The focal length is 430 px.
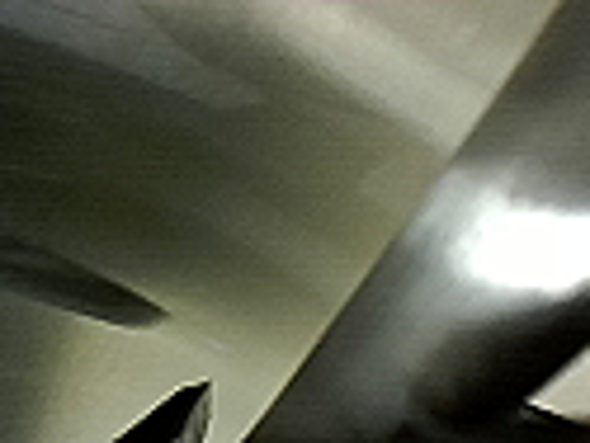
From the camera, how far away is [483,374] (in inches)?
3.29

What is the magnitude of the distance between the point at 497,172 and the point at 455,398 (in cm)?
4.8

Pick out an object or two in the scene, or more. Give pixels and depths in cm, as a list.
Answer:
- blurred dark steel bar (535, 237): 8.2 cm

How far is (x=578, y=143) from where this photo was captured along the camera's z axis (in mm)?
84

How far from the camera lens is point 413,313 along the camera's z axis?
9.2 cm

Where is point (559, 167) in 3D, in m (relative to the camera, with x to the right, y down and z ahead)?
(0.051, -0.011, 0.083)

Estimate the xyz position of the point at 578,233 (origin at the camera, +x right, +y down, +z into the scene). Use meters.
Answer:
(0.053, 0.002, 0.080)

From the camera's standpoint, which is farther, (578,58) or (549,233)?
(578,58)

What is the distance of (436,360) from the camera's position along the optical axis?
0.282ft

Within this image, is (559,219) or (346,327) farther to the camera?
(346,327)

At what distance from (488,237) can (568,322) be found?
0.083 ft

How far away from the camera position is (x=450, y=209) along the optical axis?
9.9 centimetres

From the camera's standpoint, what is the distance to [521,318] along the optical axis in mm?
81

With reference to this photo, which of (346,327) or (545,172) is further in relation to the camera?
(346,327)

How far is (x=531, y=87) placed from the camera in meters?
0.130

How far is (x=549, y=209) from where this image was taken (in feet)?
0.263
